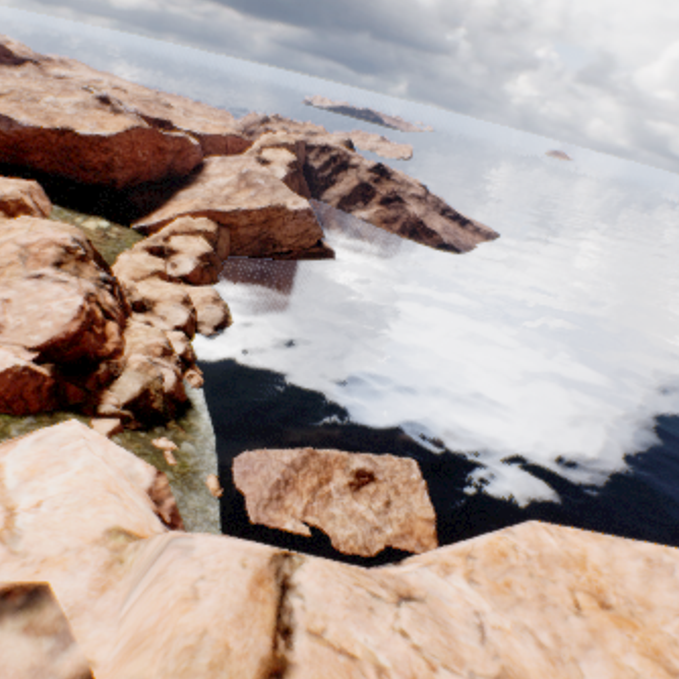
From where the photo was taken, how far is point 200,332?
6043 centimetres

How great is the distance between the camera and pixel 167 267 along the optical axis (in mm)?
66981

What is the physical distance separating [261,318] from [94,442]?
171 ft

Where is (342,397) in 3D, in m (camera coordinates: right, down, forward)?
(0.10, 4.97, 56.73)

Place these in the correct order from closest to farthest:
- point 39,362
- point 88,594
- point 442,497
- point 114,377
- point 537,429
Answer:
point 88,594 < point 39,362 < point 114,377 < point 442,497 < point 537,429

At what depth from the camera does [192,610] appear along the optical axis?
8.56 meters

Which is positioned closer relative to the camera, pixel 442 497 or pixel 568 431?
pixel 442 497

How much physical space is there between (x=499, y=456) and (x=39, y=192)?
53537mm

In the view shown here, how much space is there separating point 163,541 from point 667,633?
896 centimetres

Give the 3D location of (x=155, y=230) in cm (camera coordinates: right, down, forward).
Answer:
(-2205, -1294, 7570)

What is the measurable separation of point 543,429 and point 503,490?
41.8 feet

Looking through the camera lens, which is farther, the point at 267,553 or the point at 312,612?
the point at 267,553

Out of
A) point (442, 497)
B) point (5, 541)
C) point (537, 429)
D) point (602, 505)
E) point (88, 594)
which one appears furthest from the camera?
point (537, 429)

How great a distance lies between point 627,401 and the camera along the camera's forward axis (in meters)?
72.0

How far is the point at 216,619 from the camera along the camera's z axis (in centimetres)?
842

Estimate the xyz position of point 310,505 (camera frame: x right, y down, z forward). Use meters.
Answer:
(-2.03, 10.63, 42.45)

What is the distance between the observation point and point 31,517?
1175 centimetres

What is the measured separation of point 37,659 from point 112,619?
5.65 m

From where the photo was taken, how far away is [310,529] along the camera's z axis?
41.0 m

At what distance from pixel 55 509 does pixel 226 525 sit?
92.9ft

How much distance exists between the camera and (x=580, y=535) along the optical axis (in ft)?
47.9

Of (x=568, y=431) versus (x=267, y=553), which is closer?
(x=267, y=553)

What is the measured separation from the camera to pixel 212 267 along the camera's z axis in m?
69.8
